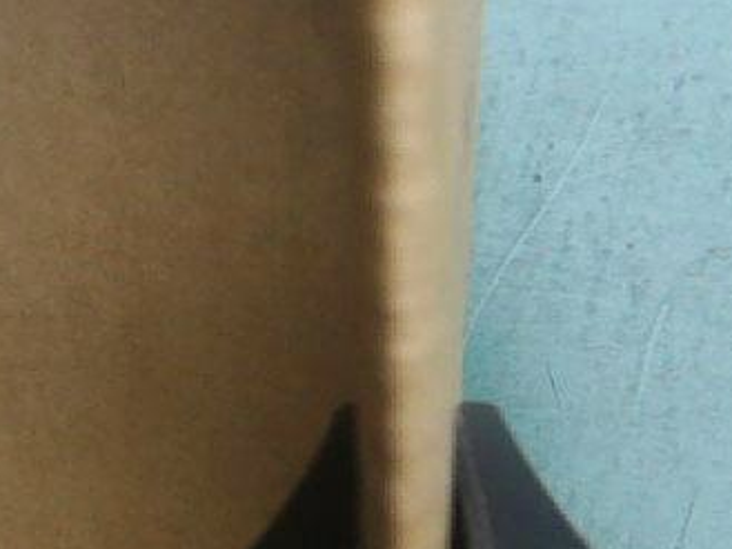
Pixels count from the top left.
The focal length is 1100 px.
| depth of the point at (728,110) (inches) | 11.8 |
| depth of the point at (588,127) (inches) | 11.8 |
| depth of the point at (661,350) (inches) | 11.7 |
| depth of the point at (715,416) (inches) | 11.6 |
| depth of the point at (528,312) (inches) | 11.7 |
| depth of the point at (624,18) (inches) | 11.9 |
